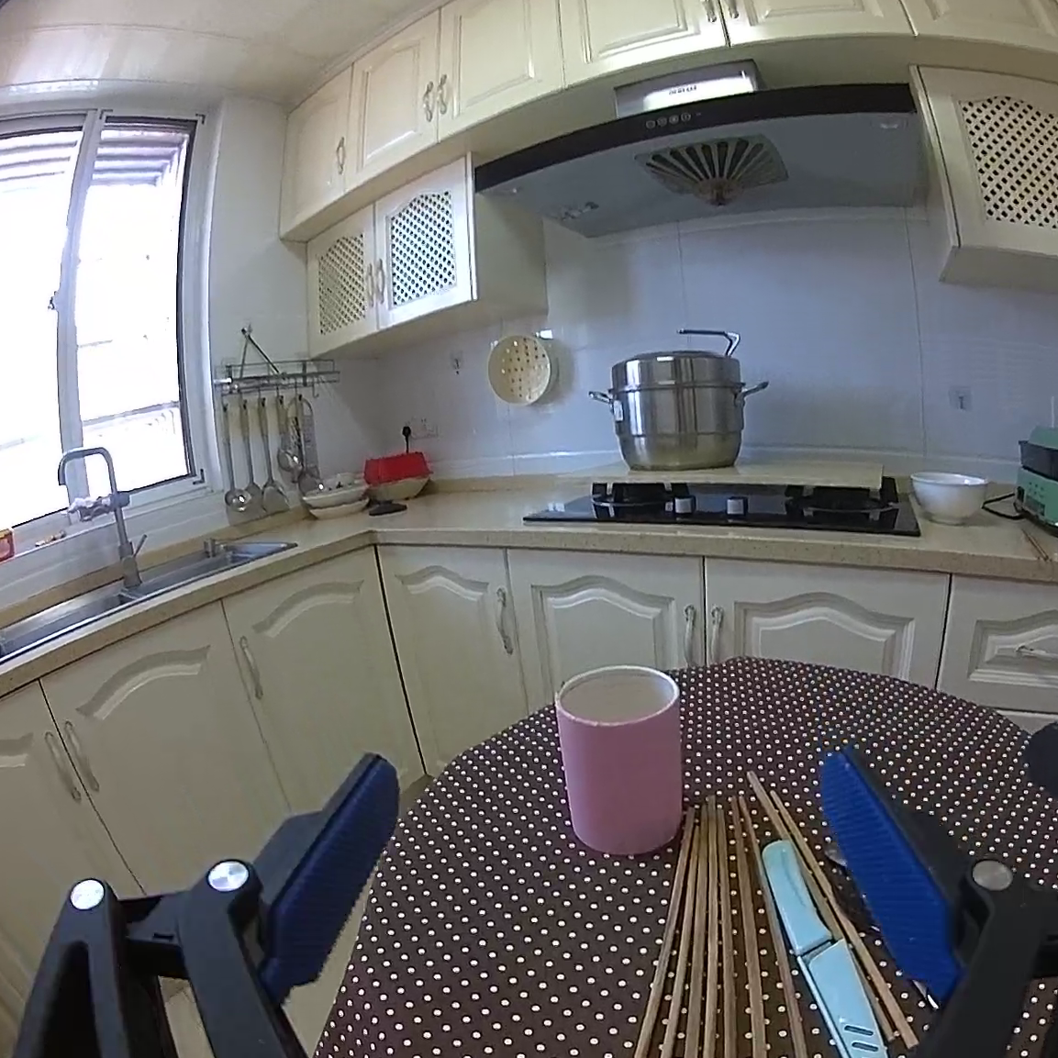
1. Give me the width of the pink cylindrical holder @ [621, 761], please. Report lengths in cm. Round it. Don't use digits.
seven centimetres
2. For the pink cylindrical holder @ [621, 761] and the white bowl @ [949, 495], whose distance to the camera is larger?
the white bowl
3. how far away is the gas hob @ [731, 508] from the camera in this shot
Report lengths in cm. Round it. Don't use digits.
ninety-two centimetres
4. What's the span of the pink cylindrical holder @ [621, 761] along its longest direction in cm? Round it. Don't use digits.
twelve centimetres
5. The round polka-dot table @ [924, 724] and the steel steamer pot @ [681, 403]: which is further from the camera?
the steel steamer pot
